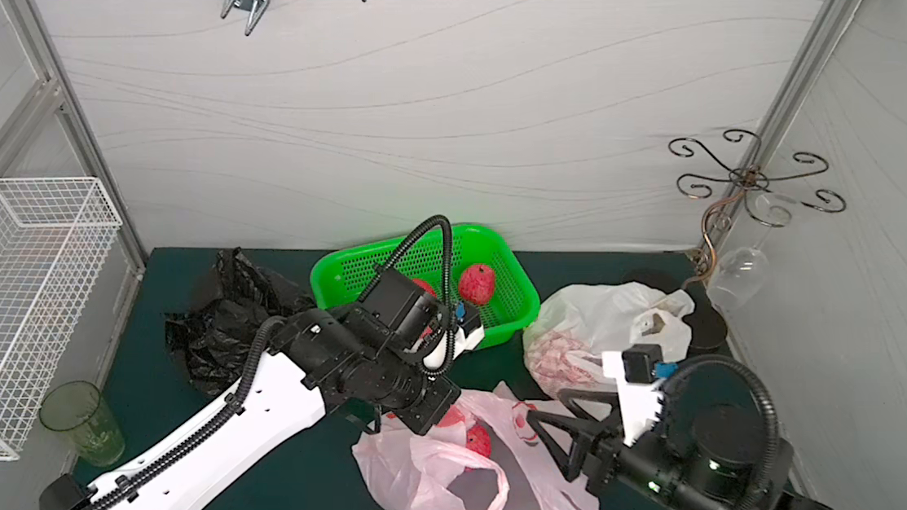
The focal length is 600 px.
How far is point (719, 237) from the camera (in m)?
1.22
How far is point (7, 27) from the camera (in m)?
0.87
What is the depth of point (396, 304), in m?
0.56
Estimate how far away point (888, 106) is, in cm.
82.5
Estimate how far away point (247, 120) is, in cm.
104.5
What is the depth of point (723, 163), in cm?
93.6
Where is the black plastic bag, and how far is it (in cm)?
(237, 307), 97.6 cm
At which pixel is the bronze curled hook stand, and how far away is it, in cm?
(768, 203), 83.1 cm
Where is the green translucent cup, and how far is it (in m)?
(72, 407), 0.858 m
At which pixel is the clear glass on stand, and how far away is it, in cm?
(743, 268), 89.2 cm
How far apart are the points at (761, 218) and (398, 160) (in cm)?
59.8
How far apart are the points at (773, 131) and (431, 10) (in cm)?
62.7
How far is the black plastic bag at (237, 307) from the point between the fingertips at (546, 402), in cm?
54.7
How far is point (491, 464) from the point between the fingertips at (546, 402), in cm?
9.1
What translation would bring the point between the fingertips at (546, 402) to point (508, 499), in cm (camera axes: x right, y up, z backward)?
-4.9, -9.1, 4.6
